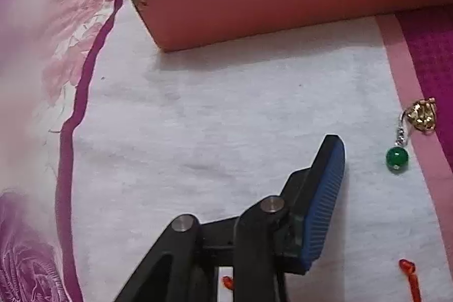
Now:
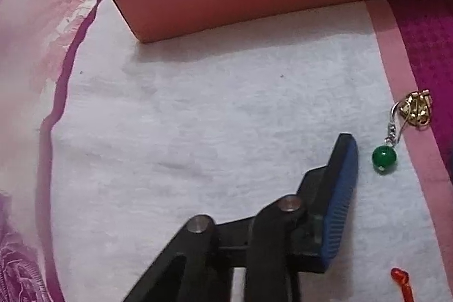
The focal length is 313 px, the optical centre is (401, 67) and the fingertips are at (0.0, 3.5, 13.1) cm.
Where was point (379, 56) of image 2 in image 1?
[388, 67]
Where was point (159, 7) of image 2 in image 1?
[181, 20]
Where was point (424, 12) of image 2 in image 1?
[429, 27]
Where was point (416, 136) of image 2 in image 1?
[422, 140]
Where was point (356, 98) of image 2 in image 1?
[367, 105]
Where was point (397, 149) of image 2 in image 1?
[407, 150]
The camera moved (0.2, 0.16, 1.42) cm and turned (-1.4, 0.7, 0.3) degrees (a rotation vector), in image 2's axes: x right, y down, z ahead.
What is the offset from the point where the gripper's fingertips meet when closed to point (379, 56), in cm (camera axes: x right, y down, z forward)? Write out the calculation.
Match in image 1: (388, 67)
Lens distortion: small
Without the rotation = (388, 67) rotated by (1.4, -0.7, -0.3) degrees = (384, 59)
Shift in x = 384 - 379 = 5 px, too small to triangulate
Depth by eye ≈ 14.6 cm
Right of the camera = (x - centre x) · depth / focal length = (379 - 401) · 14.6 / 313 = -1.0 cm
Down from the camera = (y - centre y) · depth / focal length = (56 - 67) · 14.6 / 313 = -0.5 cm
From the fingertips = (right, down, depth) - fingertips = (-1.0, -0.5, 14.6) - (0.0, 3.5, 13.1) = (-1.0, -4.0, 1.5) cm
If I closed now, would that point be between the fingertips? no
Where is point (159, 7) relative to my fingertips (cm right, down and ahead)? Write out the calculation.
Match in image 1: (181, 20)
Lens distortion: too large to triangulate
Depth by eye ≈ 11.6 cm
Right of the camera ≈ -11.7 cm
Down from the camera ≈ -2.9 cm
From the fingertips = (right, down, depth) - fingertips = (-11.7, -2.9, 11.6) - (0.0, 3.5, 13.1) = (-11.7, -6.4, -1.5) cm
If I closed now, would that point be between the fingertips? no
